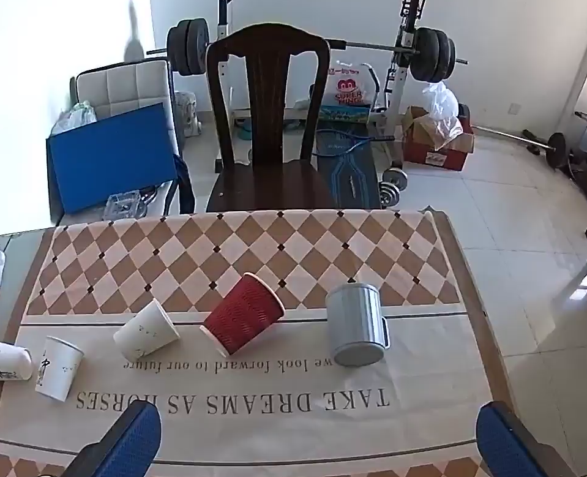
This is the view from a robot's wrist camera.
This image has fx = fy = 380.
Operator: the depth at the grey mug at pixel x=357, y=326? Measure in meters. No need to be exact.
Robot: 0.5 m
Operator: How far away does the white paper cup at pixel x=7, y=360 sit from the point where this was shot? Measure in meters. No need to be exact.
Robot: 0.5 m
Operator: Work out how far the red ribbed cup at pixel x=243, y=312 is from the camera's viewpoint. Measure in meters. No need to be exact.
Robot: 0.5 m
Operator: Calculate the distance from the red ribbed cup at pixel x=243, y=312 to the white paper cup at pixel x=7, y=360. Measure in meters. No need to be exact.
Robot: 0.4 m
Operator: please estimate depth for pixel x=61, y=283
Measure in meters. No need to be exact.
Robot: 0.7 m
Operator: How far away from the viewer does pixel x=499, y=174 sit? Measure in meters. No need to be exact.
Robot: 2.3 m
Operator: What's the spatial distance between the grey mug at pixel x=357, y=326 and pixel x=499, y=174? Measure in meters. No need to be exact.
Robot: 2.3 m
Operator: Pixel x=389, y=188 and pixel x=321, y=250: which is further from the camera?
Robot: pixel x=389, y=188
